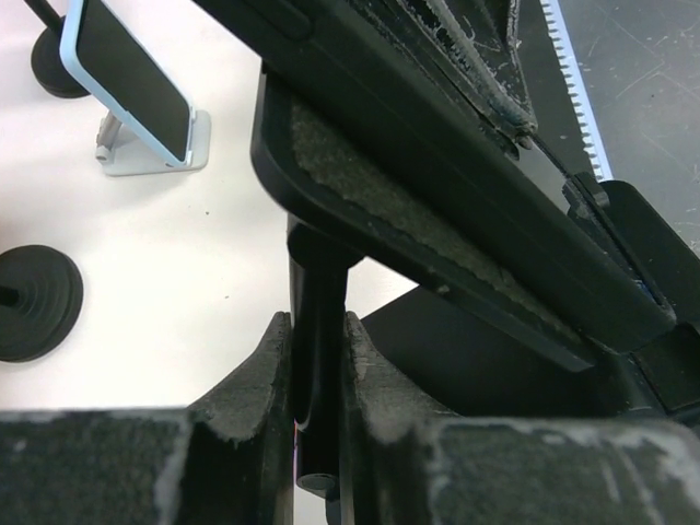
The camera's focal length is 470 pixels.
quick check: the spot at pixel x=347, y=69 or the spot at pixel x=189, y=247 closer to cam? Use a full sentence.
Of the spot at pixel x=347, y=69 and the spot at pixel x=189, y=247, nearest the camera position is the spot at pixel x=347, y=69.
Please identify which of the spot at pixel x=247, y=405 and the spot at pixel x=151, y=380 is nearest the camera. Use a full sentence.
Of the spot at pixel x=247, y=405 and the spot at pixel x=151, y=380, nearest the camera position is the spot at pixel x=247, y=405.
Give me the direct distance from the spot at pixel x=247, y=405 to the spot at pixel x=660, y=54. Use a full sentence.
As the crow flies, the spot at pixel x=247, y=405 to the spot at pixel x=660, y=54 is 52.8 cm.
How far would I have to move to get from the spot at pixel x=112, y=49 to the spot at pixel x=189, y=247 in a straight line? Use a full sentence.
The Euclidean distance from the spot at pixel x=112, y=49 to the spot at pixel x=189, y=247 measures 17.4 cm.
Report the point-to-point distance between the spot at pixel x=151, y=380 and the spot at pixel x=147, y=89. Use a full sentence.
The spot at pixel x=147, y=89 lies at a distance from the spot at pixel x=151, y=380 of about 24.9 cm.
What is the distance between the camera and the spot at pixel x=660, y=54? Use a full sentence.
The depth at the spot at pixel x=660, y=54 is 45.1 cm.
Distance of the spot at pixel x=112, y=49 from the lens? Use a full sentence.
The estimated depth of the spot at pixel x=112, y=49 from the camera is 35.3 cm.
